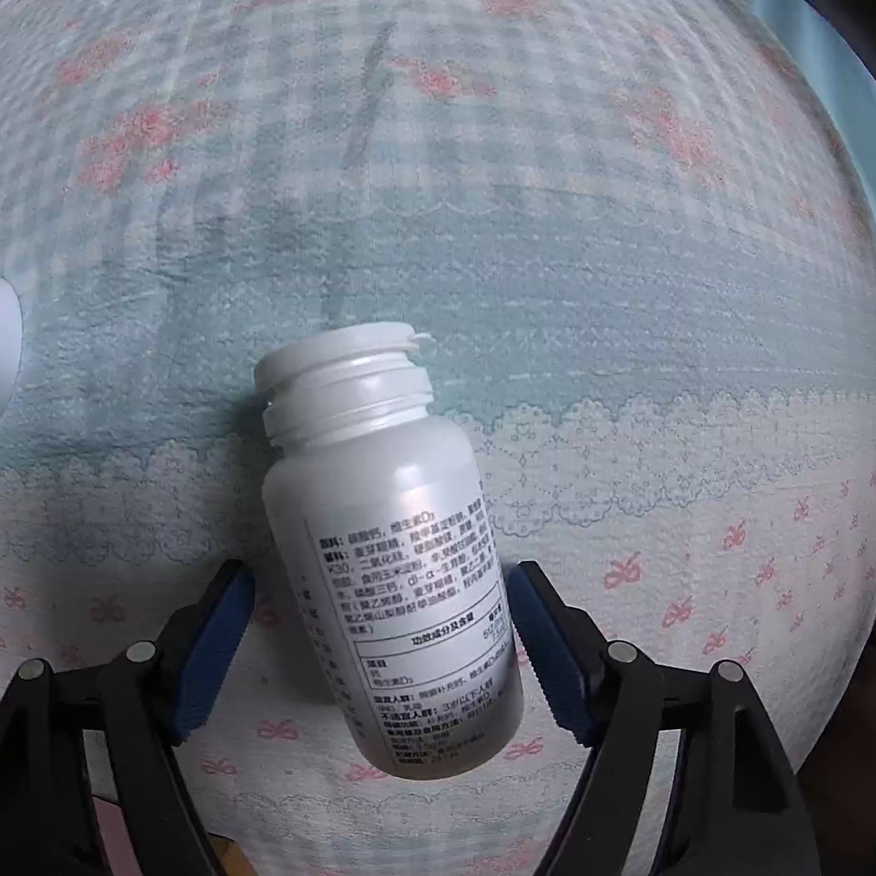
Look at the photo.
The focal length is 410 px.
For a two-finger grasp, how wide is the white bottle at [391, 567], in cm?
Maybe 4 centimeters.
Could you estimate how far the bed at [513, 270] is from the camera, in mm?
Maybe 104 millimeters.
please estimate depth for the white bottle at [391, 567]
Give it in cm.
I'd say 7 centimeters.
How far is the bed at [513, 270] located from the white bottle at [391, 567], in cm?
Roughly 9 centimeters in a straight line.
